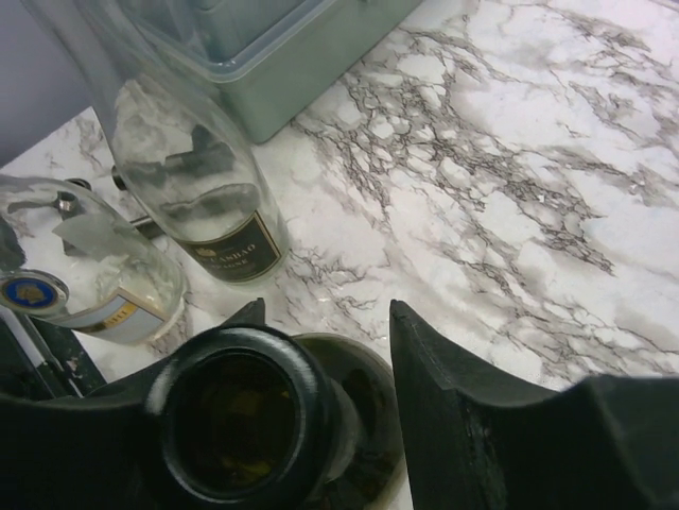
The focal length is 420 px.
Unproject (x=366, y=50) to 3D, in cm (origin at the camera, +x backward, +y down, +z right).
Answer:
(-47.6, -23.9, 2.7)

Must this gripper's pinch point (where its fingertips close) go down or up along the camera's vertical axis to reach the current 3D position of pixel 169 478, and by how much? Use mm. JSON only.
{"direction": "down", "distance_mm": 17}

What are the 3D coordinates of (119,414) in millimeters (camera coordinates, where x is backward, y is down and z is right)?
(-55, 21, -30)

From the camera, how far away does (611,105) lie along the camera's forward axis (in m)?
0.425

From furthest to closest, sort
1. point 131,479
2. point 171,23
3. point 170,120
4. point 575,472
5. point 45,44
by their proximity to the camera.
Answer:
point 45,44 → point 171,23 → point 170,120 → point 131,479 → point 575,472

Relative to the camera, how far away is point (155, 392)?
0.074 meters

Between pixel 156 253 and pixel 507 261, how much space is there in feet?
0.996

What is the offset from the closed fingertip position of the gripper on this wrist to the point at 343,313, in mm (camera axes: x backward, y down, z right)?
(-216, 29, 6)

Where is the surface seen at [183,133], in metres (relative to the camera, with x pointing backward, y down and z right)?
(-0.232, -0.070, -0.090)

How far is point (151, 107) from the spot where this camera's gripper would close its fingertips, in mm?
151

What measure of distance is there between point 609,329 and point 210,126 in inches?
13.36

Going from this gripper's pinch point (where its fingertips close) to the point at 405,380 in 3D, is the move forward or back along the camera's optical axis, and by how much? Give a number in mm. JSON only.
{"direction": "back", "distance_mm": 43}

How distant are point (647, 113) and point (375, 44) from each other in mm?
298

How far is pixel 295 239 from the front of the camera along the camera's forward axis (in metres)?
0.398

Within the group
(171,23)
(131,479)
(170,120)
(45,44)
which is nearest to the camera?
(131,479)

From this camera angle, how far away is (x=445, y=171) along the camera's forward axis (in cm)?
41.2

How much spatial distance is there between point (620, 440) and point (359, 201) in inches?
15.08

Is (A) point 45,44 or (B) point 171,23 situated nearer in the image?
(B) point 171,23

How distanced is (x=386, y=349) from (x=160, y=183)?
215mm

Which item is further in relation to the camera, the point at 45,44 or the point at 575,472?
the point at 45,44

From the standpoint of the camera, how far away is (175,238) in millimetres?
287

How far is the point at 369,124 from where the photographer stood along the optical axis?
44.4cm

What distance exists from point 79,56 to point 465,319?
1.024ft

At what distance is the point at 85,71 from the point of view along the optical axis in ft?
0.615

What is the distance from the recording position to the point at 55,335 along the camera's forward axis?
1.254 ft

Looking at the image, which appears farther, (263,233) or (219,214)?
(263,233)

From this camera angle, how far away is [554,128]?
0.420 m
